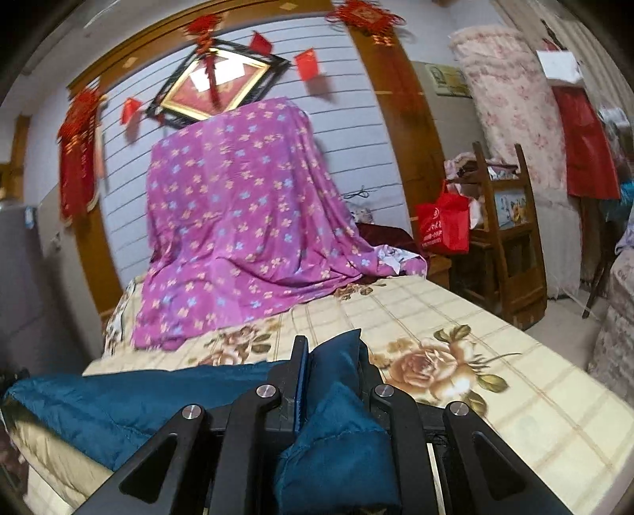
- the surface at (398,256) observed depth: 105.2 cm
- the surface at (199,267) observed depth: 99.4 cm
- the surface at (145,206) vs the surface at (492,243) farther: The surface at (145,206)
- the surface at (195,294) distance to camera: 90.7 cm
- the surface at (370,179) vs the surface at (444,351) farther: The surface at (370,179)
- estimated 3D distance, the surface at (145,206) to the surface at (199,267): 60.3 cm
